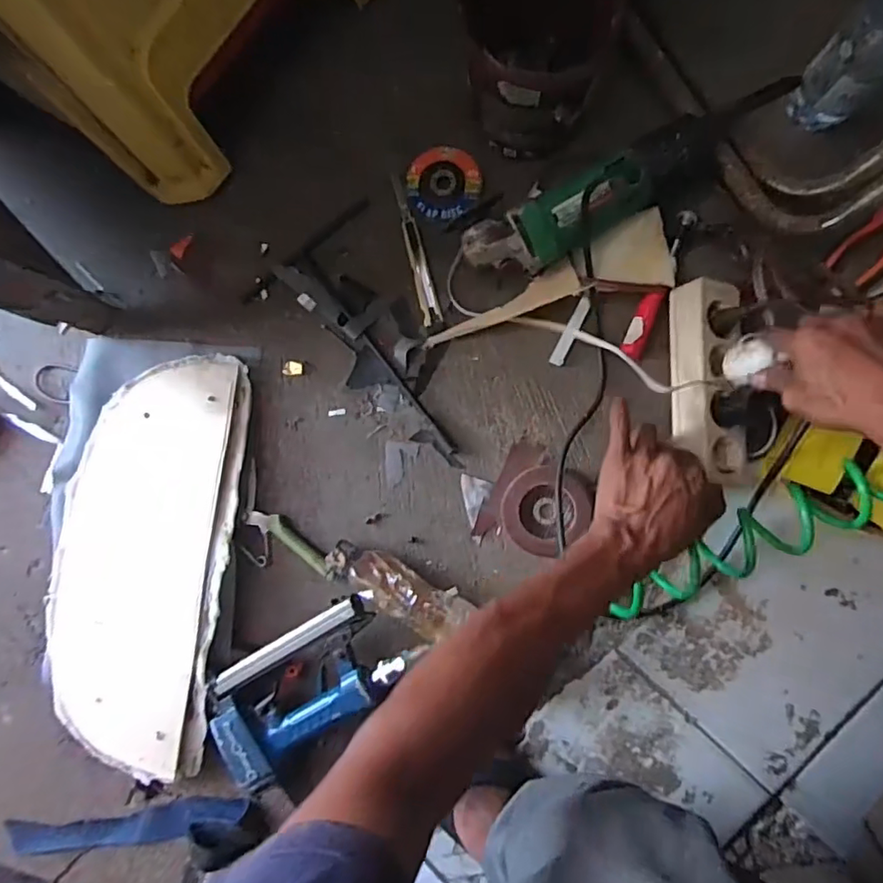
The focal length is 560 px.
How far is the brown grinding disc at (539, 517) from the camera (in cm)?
59.6
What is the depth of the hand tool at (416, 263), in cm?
62.9
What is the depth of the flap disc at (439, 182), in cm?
62.0
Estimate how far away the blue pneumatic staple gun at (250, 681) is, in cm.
59.1
